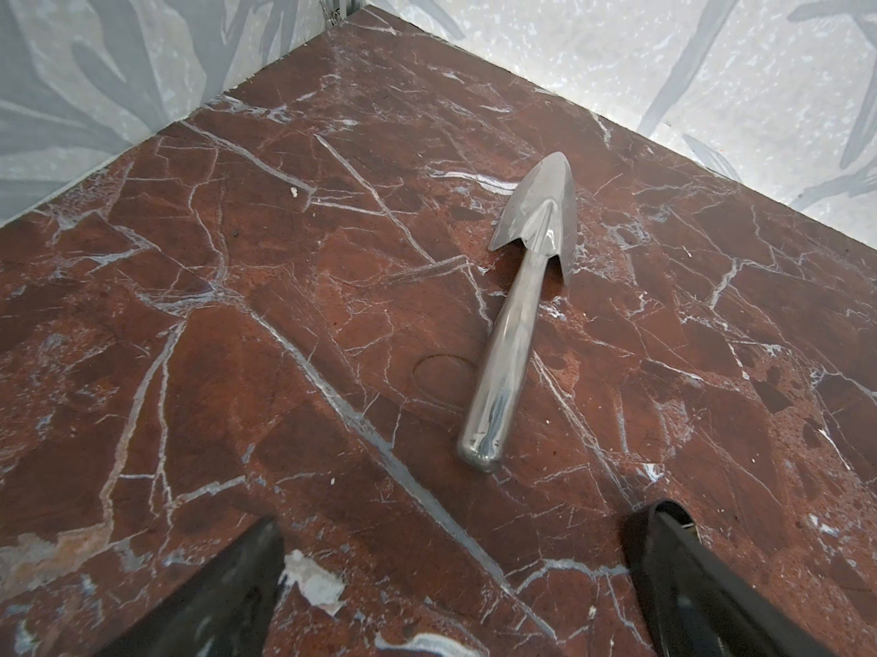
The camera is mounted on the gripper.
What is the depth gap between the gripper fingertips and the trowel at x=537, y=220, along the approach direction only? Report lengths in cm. 20.3 centimetres.
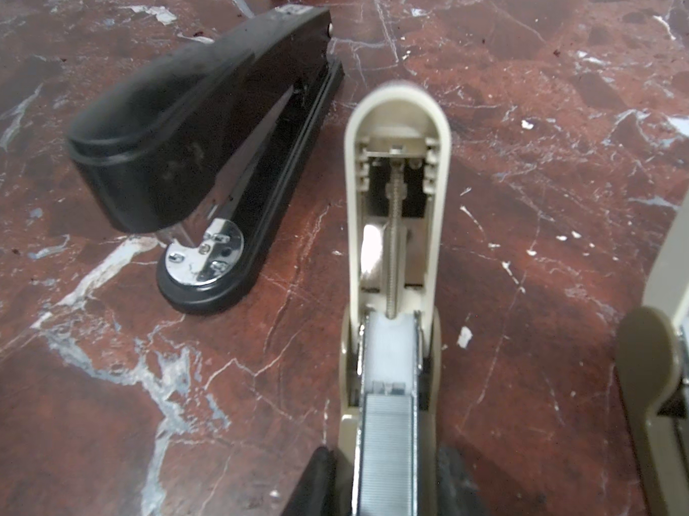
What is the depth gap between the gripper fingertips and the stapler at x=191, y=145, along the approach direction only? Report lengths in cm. 3.7 centimetres.
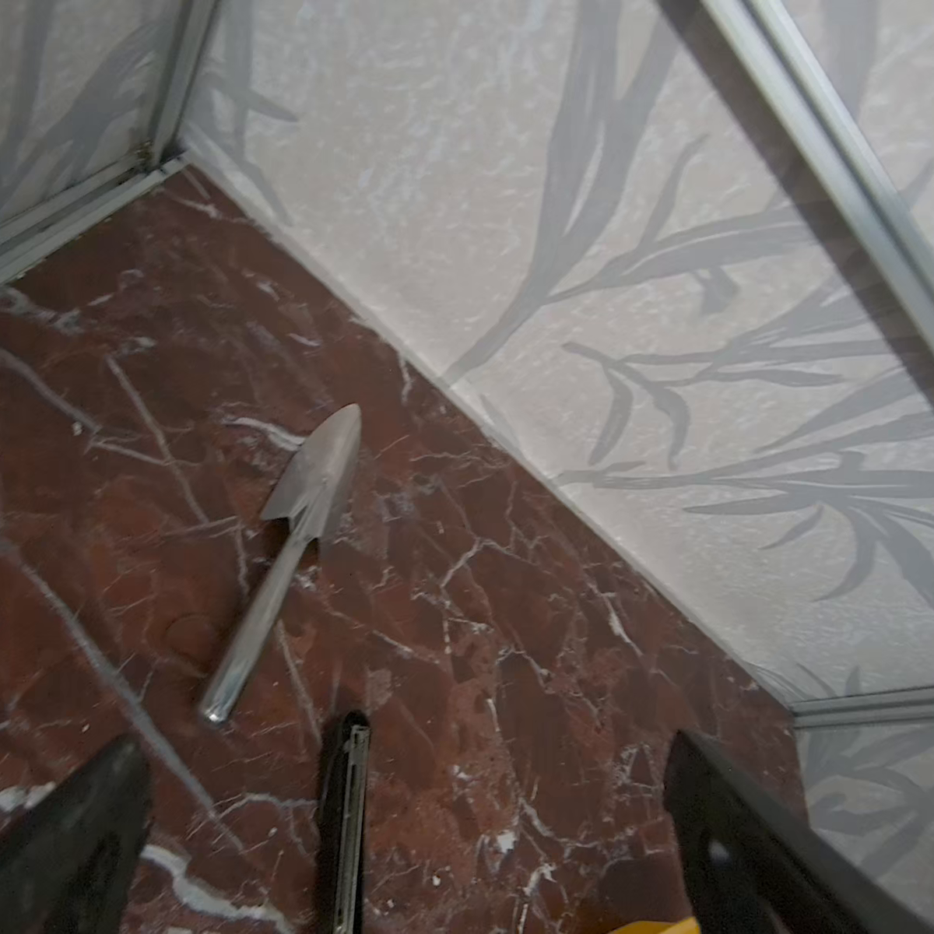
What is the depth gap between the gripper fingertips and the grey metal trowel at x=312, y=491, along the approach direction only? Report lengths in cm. 31.4 centimetres.
